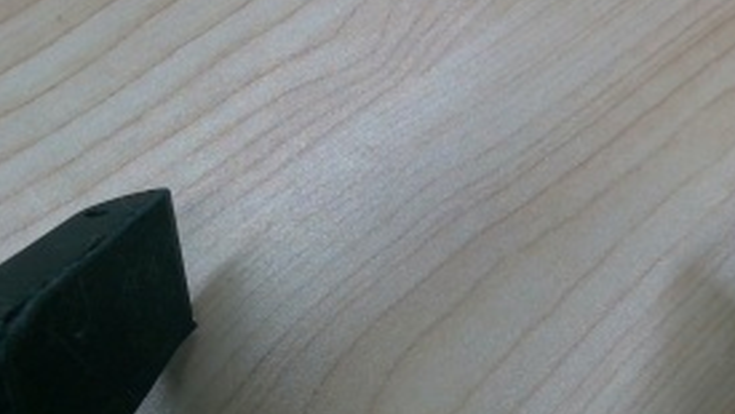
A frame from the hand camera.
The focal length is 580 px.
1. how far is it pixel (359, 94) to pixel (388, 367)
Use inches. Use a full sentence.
The direct distance between pixel (359, 94) and pixel (388, 367) works out to 2.1 inches.
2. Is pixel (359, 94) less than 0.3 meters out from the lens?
Yep.
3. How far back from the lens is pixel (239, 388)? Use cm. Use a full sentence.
The depth of pixel (239, 388) is 9.3 centimeters.
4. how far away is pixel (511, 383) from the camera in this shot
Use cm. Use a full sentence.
In camera coordinates, pixel (511, 383) has a depth of 8.9 centimeters.
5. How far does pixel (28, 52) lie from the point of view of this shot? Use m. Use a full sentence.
From where the picture was taken, pixel (28, 52) is about 0.124 meters away.
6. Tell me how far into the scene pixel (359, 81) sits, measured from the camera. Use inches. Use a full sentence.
From the lens, pixel (359, 81) is about 4.5 inches away.
